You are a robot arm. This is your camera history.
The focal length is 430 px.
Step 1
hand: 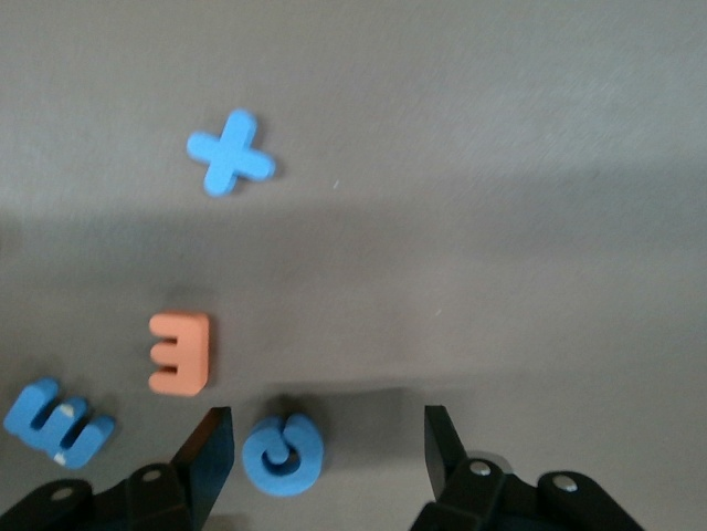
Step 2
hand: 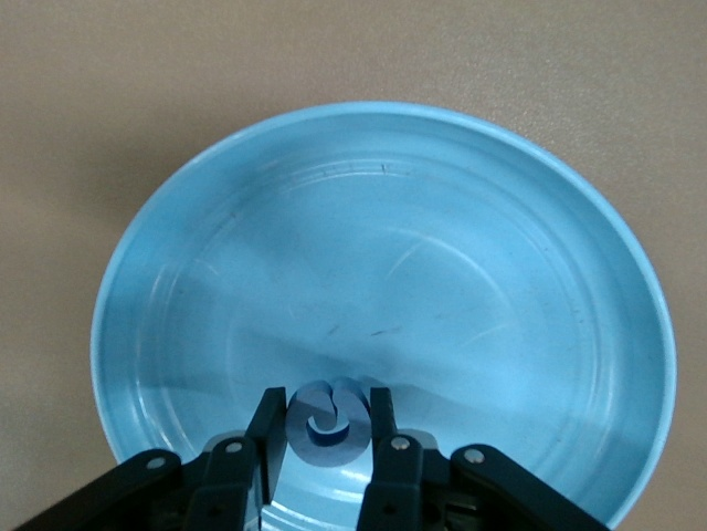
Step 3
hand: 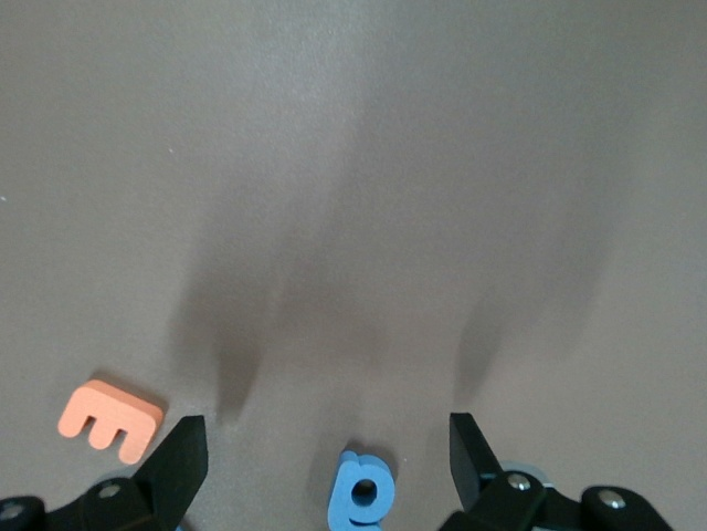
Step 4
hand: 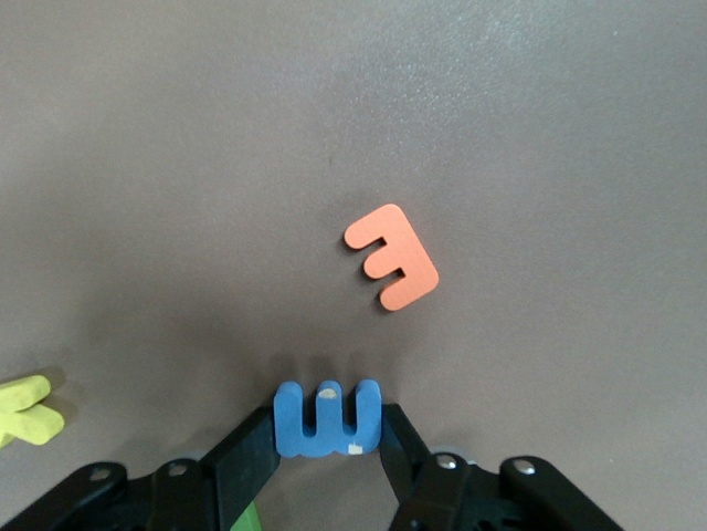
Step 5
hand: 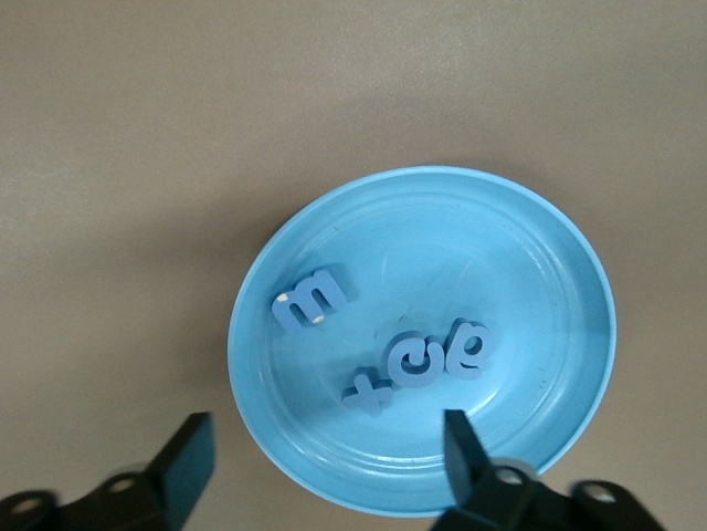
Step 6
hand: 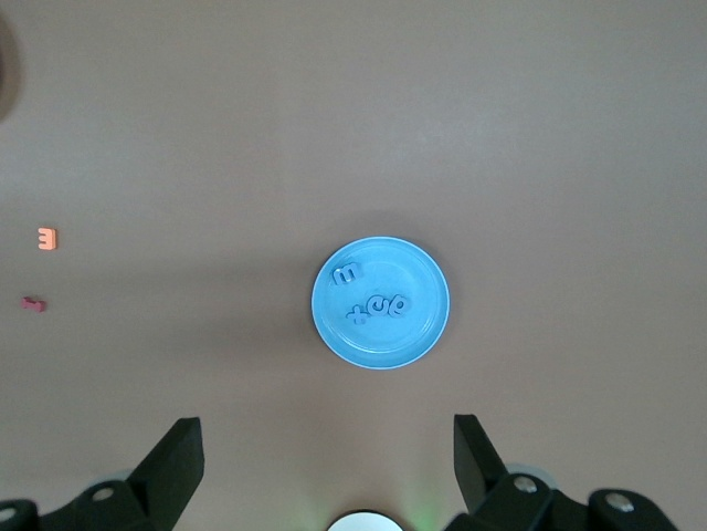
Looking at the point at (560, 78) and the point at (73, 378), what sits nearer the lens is the point at (560, 78).
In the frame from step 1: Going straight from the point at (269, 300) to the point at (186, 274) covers 3.4 cm.
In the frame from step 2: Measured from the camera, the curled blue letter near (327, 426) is 14.8 cm away.
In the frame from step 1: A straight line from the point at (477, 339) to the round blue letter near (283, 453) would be 8.9 cm long.
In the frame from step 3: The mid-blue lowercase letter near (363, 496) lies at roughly 17.1 cm from the camera.
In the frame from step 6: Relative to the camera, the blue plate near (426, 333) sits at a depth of 63.2 cm.
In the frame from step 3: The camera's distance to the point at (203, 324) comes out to 16.1 cm.
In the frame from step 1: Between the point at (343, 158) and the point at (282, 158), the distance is 2.2 cm.
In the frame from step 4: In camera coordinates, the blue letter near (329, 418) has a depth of 13.9 cm.
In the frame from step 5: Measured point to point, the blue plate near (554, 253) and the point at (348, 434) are 15.1 cm apart.
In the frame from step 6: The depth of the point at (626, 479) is 67.7 cm.
